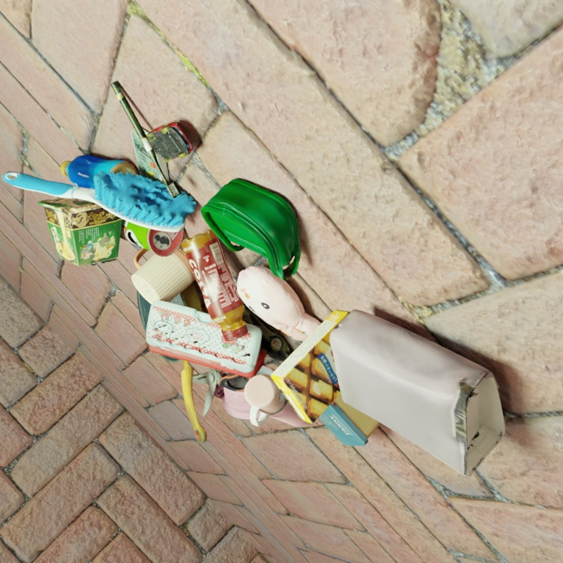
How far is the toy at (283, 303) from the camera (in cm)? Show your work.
Edges: (241, 270), (308, 337)
Physical size across the view ≈ 14.2 cm
Size in the image = √((308 - 241)² + (337 - 270)²) = 95 px
Focal length ≈ 720 px
Distance = focal length × physical size / size in the image = 720 × 14.2 / 95 = 107.6 cm
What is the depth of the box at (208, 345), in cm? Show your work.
Edges: (147, 323), (265, 355)
Physical size across the view ≈ 20.7 cm
Size in the image = √((265 - 147)² + (355 - 323)²) = 122 px
Distance = focal length × physical size / size in the image = 720 × 20.7 / 122 = 122.2 cm
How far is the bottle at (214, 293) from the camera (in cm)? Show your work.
Edges: (196, 234), (238, 337)
Physical size across the view ≈ 17.6 cm
Size in the image = √((238 - 196)² + (337 - 234)²) = 111 px
Distance = focal length × physical size / size in the image = 720 × 17.6 / 111 = 114.2 cm
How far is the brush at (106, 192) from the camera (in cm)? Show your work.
Edges: (6, 171), (183, 226)
Physical size across the view ≈ 29.2 cm
Size in the image = √((183 - 6)² + (226 - 171)²) = 185 px
Distance = focal length × physical size / size in the image = 720 × 29.2 / 185 = 113.6 cm
